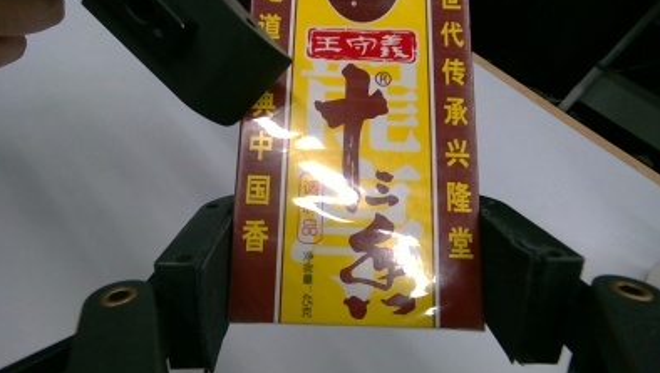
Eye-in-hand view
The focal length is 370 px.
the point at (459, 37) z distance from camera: 0.09 meters
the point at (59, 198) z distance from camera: 0.20 meters
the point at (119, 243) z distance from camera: 0.19 meters
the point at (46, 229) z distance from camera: 0.18 meters
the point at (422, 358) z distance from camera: 0.19 meters
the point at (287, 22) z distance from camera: 0.09 meters
